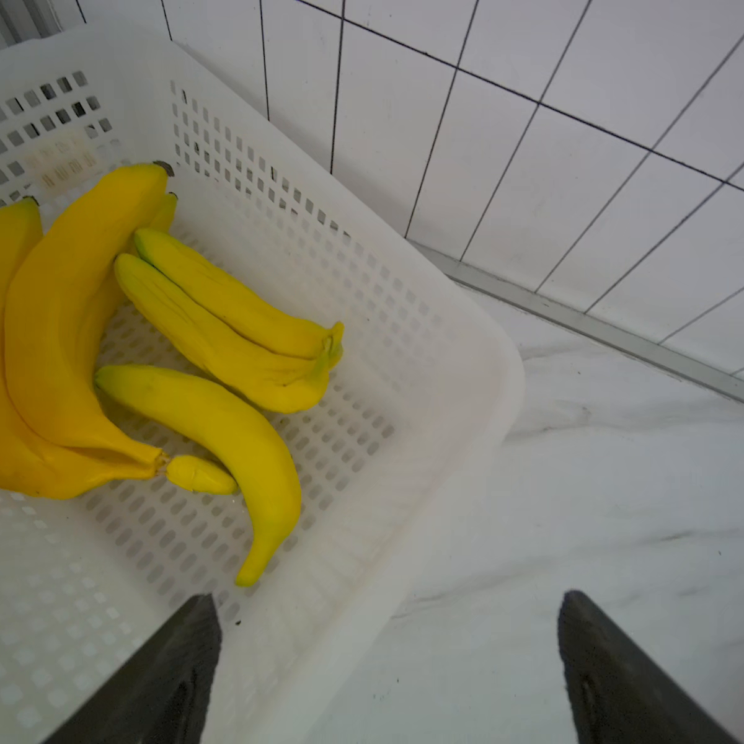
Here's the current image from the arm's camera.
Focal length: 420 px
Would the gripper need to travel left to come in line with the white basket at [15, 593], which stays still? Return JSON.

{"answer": true}

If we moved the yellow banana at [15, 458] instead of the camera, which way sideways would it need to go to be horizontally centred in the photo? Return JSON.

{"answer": "right"}

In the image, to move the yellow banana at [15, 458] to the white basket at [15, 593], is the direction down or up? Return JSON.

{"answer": "down"}

